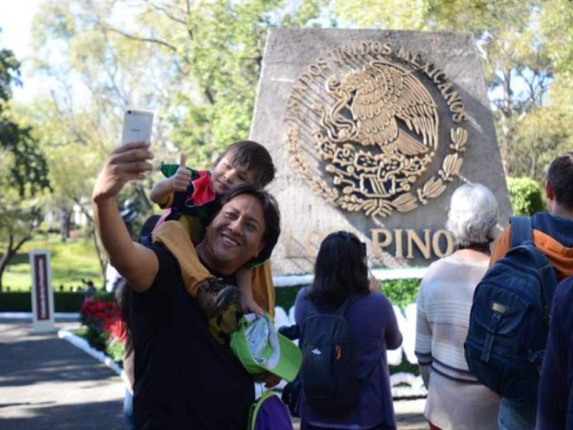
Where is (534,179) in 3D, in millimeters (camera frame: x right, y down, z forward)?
(10073, -1448, 35015)

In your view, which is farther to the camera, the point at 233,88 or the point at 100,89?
the point at 100,89

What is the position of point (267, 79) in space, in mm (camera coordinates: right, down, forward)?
(-223, -1561, 9974)

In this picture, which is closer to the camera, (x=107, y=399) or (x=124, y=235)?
(x=124, y=235)

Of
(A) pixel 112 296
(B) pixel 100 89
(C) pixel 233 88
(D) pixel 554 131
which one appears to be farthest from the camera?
(B) pixel 100 89

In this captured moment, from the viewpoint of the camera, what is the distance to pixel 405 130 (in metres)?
10.1

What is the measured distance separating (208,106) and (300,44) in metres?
18.0

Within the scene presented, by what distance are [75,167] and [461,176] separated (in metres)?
34.1

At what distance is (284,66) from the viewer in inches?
395

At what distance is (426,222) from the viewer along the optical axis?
10105mm

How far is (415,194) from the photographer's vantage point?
10100 mm

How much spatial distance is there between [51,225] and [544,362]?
2975 inches

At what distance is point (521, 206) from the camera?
1932 cm

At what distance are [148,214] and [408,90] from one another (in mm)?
31107

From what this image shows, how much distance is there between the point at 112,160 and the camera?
2300 mm

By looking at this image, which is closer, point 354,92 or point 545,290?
point 545,290

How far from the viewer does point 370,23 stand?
22.5 meters

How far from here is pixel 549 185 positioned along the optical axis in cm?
354

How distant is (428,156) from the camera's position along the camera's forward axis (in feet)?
32.9

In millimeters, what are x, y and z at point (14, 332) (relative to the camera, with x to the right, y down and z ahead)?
(-6915, 3000, 22188)

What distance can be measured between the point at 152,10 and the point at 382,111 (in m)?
23.8

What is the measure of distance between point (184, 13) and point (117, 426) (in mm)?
24357

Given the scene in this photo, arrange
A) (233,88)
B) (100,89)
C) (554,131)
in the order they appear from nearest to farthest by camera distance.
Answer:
(233,88) < (554,131) < (100,89)
